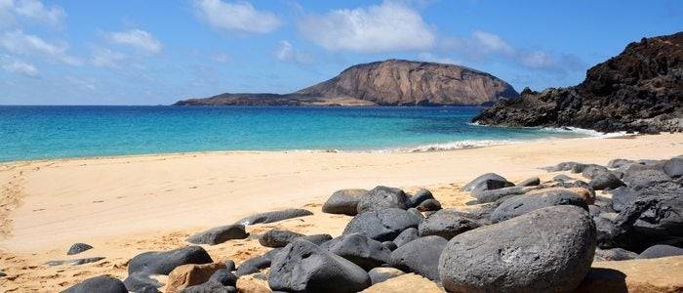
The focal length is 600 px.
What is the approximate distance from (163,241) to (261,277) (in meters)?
2.97

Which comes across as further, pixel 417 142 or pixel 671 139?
pixel 417 142

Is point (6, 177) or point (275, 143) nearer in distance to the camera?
point (6, 177)

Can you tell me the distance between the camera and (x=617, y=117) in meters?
45.6

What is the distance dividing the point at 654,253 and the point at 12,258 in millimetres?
7478

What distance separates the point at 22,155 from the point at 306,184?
62.9 ft

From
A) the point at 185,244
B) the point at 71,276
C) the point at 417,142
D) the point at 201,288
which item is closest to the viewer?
the point at 201,288

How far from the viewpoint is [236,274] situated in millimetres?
5977

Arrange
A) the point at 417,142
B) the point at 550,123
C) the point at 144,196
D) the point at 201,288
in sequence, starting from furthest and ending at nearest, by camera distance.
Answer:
the point at 550,123
the point at 417,142
the point at 144,196
the point at 201,288

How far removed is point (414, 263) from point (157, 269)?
263 centimetres

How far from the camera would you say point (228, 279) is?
529 cm

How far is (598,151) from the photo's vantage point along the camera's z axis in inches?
877

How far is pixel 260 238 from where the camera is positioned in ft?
24.7

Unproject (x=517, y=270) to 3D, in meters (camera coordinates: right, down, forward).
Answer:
(1.24, 0.87, 4.24)

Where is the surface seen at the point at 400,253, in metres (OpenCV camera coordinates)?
(0.55, 1.00, 5.65)

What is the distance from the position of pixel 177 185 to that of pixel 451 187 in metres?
6.93

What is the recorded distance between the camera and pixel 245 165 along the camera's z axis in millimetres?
19172

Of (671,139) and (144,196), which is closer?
(144,196)

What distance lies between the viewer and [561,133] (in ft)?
140

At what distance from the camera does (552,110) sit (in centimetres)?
5406

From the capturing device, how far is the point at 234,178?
16031 mm

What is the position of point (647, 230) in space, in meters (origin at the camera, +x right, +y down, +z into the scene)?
(2.94, 0.81, 5.78)

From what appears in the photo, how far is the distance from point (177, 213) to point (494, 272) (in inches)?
310
